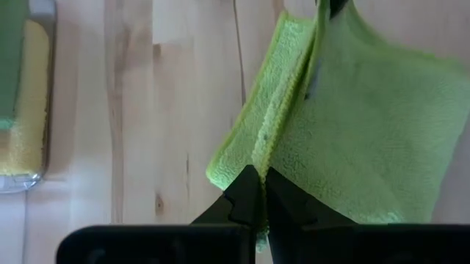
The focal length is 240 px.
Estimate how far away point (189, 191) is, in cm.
19.9
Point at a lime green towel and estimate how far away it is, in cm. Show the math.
Pixel: (353, 116)
Endpoints: (255, 83), (451, 154)
Apparent size = sqrt((451 - 255)^2 + (154 - 83)^2) = 208 px
Actual size ≈ 14.8 cm
Depth = focal length * actual size / apparent size = 240 * 14.8 / 208 = 17.1 cm
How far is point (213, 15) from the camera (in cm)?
22.7
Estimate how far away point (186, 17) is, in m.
0.233
